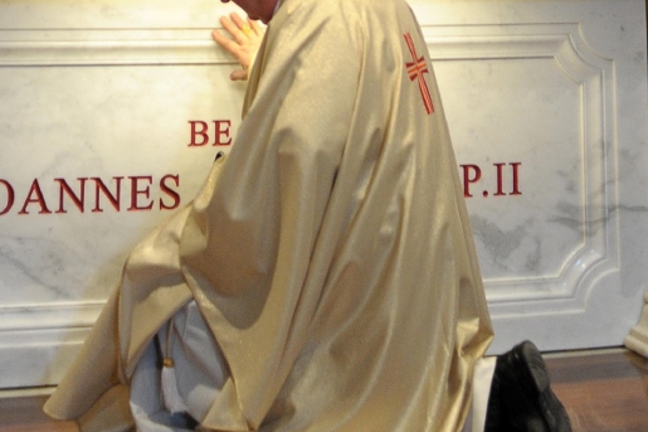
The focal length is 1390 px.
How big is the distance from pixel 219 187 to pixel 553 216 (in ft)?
5.32

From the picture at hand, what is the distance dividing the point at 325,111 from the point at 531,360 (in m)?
0.70

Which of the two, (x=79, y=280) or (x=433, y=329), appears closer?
(x=433, y=329)

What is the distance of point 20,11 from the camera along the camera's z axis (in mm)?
3925

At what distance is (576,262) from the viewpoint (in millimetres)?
4349

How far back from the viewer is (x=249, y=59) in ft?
12.7

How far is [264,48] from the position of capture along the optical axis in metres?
3.15

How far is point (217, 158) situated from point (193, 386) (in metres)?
0.71

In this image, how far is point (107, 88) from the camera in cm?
399

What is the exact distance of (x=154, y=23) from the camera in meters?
4.02

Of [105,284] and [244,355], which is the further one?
[105,284]

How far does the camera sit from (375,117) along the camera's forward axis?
3017 mm

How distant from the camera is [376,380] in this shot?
9.85 ft

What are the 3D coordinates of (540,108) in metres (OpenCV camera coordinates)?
(0.67, -0.33, 4.30)

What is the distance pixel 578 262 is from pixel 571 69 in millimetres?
599

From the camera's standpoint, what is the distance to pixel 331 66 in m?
2.99

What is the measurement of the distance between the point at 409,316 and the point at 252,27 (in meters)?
1.30

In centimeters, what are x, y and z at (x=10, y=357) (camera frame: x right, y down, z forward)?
(-88, 40, 396)

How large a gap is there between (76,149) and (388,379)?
139 cm

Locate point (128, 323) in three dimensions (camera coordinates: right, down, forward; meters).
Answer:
(-0.45, 0.24, 3.20)

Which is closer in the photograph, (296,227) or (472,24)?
(296,227)
